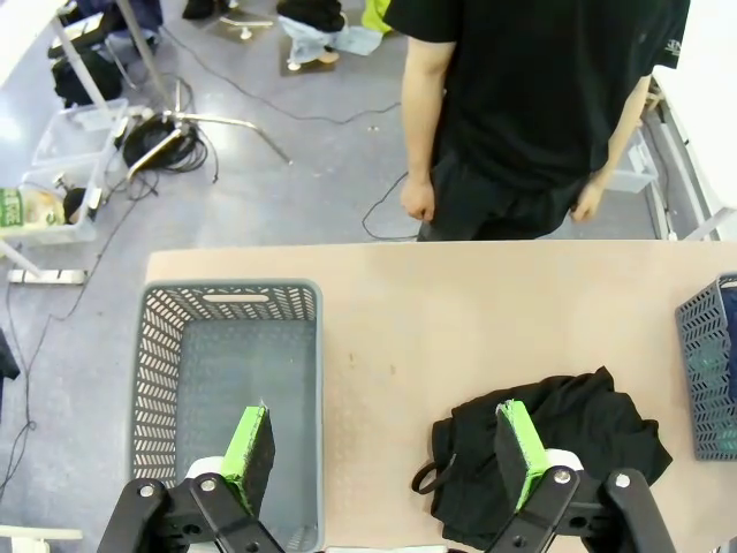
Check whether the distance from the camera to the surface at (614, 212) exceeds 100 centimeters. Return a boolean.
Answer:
true
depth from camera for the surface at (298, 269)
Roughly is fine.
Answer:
0.60 meters
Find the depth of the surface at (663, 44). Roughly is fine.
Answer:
0.47 meters
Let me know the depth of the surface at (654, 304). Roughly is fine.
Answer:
0.59 meters
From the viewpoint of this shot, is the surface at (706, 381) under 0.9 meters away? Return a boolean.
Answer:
true
